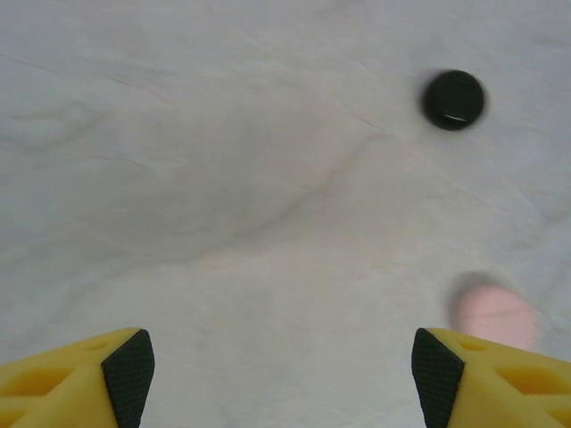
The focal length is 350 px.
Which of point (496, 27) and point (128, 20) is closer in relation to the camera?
point (128, 20)

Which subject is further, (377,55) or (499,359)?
(377,55)

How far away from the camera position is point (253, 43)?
0.927ft

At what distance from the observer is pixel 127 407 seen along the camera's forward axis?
0.082 m

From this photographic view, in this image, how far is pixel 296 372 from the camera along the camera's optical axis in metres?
0.221

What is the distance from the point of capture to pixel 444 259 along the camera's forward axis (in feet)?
0.814

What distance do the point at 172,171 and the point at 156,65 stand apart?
90 mm

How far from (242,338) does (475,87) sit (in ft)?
0.825

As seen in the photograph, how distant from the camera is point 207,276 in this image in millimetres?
231

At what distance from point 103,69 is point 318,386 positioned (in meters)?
0.275

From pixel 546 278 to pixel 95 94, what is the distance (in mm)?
357

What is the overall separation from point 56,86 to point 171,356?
21.3cm

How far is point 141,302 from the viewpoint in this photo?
0.224 m

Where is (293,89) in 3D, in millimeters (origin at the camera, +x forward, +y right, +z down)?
(274, 10, -98)

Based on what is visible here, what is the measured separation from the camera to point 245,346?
0.729ft

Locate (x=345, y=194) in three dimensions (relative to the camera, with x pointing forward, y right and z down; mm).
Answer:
(255, 47, -15)

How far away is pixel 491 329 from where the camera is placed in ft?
0.780

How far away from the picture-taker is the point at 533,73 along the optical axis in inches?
11.73

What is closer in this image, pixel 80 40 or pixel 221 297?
pixel 221 297

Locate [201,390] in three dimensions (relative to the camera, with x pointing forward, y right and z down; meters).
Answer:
(0.213, -0.049, 0.108)

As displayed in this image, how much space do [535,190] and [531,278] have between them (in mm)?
70

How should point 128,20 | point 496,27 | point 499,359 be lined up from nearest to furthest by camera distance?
point 499,359 < point 128,20 < point 496,27

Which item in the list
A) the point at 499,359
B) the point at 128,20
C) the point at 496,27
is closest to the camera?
the point at 499,359
